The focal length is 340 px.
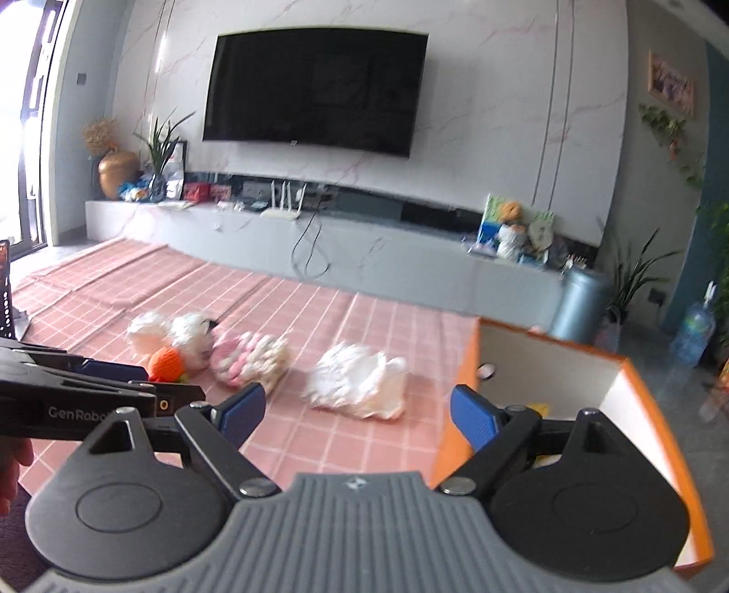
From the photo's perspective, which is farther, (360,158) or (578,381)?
(360,158)

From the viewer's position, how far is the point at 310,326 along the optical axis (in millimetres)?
533

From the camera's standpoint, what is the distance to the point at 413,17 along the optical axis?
130.7 cm

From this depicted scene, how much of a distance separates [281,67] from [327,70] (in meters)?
0.26

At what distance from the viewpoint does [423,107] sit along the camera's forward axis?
4.986ft

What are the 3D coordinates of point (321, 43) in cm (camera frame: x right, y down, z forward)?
(-19.2, -137.5, 137.7)

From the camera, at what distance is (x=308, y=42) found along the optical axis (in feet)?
4.54

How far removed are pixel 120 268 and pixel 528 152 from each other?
1813 mm

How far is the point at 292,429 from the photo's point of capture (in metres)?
0.34

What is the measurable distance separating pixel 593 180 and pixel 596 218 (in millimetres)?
215

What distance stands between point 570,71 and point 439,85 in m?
0.77

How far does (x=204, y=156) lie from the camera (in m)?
1.86

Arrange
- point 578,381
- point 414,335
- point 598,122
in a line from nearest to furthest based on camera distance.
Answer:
point 578,381 → point 414,335 → point 598,122

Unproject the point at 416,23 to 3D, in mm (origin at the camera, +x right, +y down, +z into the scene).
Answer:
(306, -1510, 1321)

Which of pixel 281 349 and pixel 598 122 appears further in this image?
pixel 598 122

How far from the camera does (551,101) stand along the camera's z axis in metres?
1.35

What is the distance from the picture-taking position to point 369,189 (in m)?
1.76
